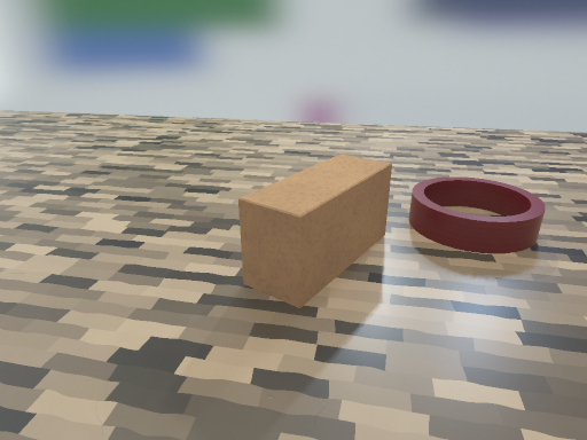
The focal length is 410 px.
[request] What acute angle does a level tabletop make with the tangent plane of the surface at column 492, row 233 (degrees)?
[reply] ~90 deg.
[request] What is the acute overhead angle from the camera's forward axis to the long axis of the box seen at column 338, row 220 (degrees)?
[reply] ~36 deg.
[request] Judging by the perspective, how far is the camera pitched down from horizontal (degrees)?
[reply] ~25 deg.
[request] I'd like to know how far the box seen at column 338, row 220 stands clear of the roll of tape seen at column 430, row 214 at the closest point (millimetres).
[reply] ~27 mm.
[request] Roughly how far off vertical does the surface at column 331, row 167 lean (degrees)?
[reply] ~90 deg.
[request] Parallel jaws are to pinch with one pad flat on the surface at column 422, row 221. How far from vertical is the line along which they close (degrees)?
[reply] ~90 deg.
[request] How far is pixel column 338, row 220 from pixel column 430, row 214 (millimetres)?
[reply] ~93 mm.
